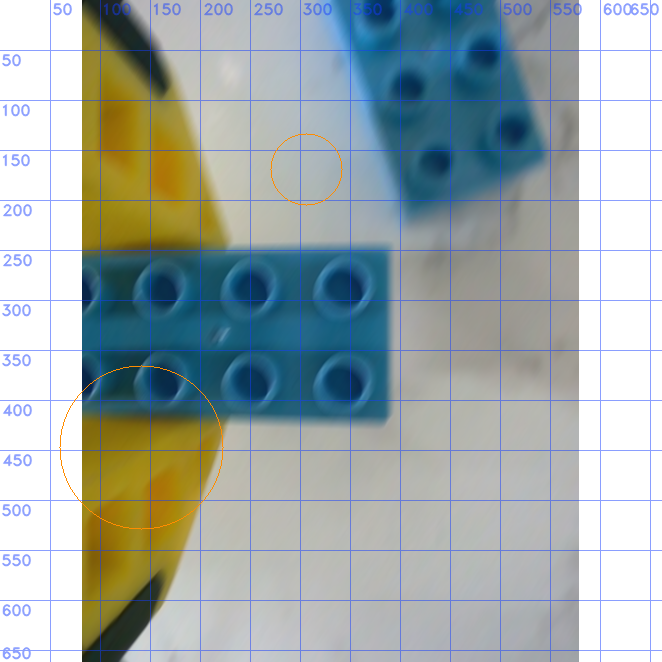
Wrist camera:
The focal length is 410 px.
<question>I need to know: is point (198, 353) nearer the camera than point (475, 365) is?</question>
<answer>yes</answer>
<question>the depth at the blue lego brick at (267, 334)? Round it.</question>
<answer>approximately 3 inches</answer>
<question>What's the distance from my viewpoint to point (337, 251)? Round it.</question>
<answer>approximately 3 inches</answer>
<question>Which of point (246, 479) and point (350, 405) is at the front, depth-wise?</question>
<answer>point (350, 405)</answer>
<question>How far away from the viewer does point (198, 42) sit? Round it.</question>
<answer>approximately 4 inches</answer>
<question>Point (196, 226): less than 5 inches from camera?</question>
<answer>yes</answer>
